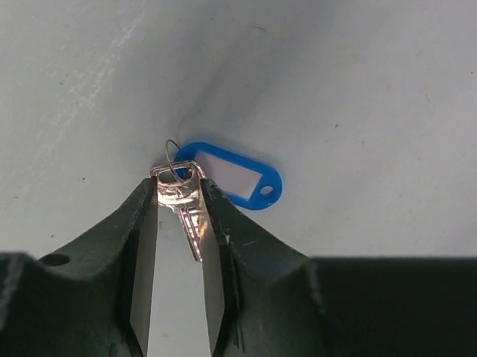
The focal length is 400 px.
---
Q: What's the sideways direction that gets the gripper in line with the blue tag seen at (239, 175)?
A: Right.
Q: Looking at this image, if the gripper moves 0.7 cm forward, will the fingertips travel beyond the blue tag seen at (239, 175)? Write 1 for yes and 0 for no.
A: 0
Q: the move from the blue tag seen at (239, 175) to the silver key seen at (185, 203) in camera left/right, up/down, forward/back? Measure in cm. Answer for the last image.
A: 2.4 cm to the left / 1.3 cm down / 0.0 cm forward.
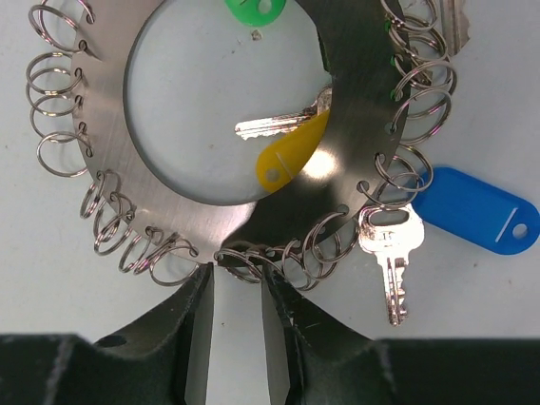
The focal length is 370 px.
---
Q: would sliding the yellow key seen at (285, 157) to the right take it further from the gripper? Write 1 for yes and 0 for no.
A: 1
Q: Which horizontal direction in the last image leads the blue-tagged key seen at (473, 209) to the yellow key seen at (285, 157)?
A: Left.
